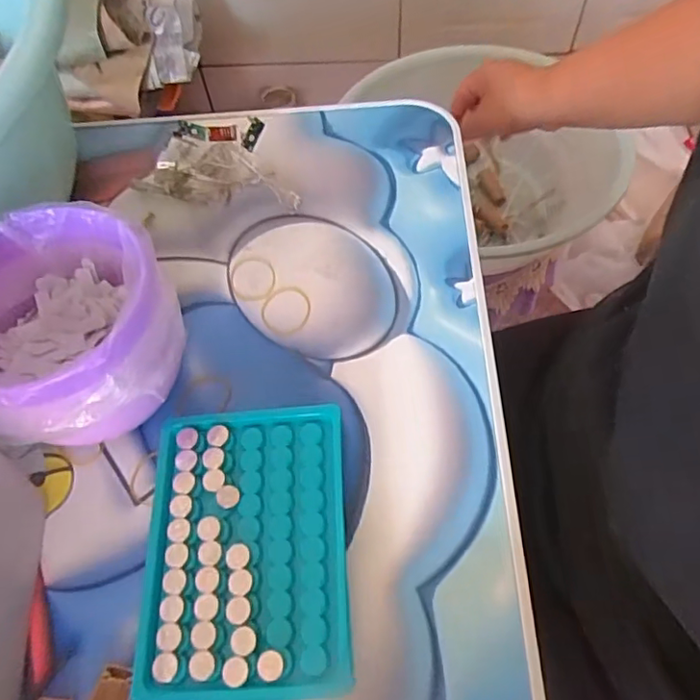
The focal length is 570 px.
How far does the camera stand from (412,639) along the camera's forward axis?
0.866ft

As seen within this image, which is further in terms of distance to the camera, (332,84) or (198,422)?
(332,84)

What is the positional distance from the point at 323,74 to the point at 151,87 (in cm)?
36.8

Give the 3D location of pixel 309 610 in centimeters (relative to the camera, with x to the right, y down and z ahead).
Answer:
(-1.8, 11.7, 25.8)

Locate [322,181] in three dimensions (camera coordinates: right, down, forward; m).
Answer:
(-0.019, -0.120, 0.406)

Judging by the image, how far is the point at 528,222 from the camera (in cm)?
71.0

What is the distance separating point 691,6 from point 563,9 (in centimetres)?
71.5

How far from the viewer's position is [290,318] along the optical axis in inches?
13.93

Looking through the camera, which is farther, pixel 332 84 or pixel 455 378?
pixel 332 84

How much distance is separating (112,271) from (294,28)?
35.45 inches

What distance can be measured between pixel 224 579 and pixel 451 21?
3.464 ft

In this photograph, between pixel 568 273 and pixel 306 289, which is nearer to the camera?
pixel 306 289

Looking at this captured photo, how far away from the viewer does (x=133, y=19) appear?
87.6cm

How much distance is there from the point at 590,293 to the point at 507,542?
757 millimetres

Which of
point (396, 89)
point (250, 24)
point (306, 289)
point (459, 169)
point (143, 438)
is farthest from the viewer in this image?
point (250, 24)

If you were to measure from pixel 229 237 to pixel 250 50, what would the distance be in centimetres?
84.3

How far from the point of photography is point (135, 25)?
0.874 meters

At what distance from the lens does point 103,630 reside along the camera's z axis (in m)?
0.273

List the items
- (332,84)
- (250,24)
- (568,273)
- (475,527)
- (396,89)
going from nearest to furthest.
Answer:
1. (475,527)
2. (396,89)
3. (568,273)
4. (250,24)
5. (332,84)

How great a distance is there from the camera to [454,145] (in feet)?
1.358

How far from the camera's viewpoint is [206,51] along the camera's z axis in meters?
1.067

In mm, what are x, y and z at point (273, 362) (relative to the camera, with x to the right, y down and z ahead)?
(-45, 8, 340)

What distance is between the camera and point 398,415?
1.055ft
